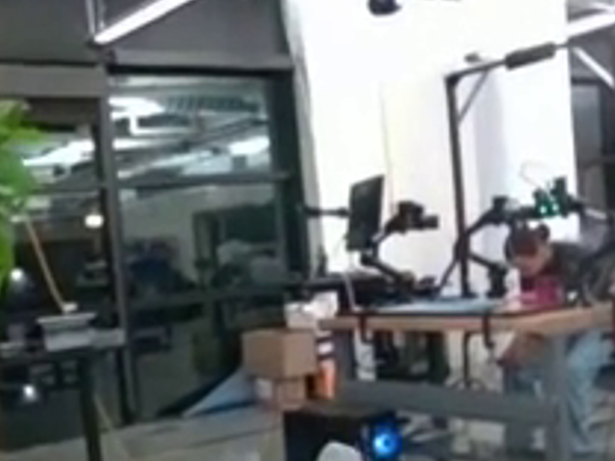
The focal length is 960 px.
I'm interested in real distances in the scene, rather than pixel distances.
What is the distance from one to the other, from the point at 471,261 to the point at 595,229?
0.794 metres

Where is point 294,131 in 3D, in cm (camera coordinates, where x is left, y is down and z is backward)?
(10.4, -63.3, -644.0)

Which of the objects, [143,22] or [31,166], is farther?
[143,22]

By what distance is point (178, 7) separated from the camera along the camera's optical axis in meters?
6.040

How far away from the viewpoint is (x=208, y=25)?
613.0cm

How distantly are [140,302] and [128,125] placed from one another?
1.063 m

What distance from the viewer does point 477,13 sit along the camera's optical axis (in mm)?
5931

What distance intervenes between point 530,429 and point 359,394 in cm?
69.3

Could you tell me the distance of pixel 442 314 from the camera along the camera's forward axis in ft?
12.281

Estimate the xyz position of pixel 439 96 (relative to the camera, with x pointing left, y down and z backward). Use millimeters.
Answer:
(-585, -602, -4590)

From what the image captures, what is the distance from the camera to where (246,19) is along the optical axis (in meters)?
6.259

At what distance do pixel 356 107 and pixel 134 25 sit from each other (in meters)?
1.434

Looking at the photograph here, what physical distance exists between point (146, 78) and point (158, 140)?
0.376 metres

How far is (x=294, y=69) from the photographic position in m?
6.400

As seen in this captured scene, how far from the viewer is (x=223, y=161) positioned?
6.137 meters

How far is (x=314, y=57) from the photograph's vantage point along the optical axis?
625.0 cm

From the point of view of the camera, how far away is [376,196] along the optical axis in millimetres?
4675

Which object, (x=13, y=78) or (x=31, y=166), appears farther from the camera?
(x=13, y=78)

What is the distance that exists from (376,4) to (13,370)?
3012mm

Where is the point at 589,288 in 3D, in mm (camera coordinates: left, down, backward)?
(-1044, 223, -3726)
